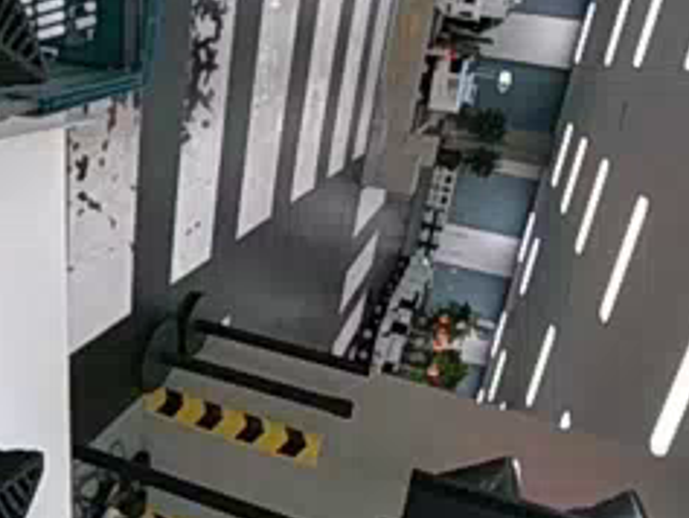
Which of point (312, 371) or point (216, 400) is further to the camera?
point (312, 371)

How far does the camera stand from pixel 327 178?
5.091 m

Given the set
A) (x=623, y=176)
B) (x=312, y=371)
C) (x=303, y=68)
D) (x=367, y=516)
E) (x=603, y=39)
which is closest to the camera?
(x=367, y=516)

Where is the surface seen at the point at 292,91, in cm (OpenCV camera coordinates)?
(-31.7, -97.8, 369.0)

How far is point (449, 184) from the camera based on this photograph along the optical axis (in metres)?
14.060

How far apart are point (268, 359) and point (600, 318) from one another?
4269mm

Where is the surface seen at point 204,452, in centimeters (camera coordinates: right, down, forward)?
(-61.7, 85.0, 270.5)

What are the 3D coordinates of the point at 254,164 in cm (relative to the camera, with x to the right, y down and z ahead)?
(-49.1, -50.5, 335.7)

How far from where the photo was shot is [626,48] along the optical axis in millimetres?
8788

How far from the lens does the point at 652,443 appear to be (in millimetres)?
4254

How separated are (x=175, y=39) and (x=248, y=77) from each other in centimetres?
76.5

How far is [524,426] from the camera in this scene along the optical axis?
3.057 meters

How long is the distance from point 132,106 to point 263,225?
5.704 feet

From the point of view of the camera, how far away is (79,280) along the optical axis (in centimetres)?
198.7

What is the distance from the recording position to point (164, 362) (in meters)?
2.626

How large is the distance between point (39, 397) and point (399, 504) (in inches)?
84.72

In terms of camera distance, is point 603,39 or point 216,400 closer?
point 216,400

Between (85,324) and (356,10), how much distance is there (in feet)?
11.383

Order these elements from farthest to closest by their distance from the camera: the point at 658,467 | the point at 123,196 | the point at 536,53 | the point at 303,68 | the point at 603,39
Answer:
the point at 536,53
the point at 603,39
the point at 303,68
the point at 658,467
the point at 123,196

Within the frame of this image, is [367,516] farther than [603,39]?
No

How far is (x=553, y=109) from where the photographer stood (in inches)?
530.22

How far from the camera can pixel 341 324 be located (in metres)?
7.457

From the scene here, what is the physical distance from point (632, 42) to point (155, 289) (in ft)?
26.053
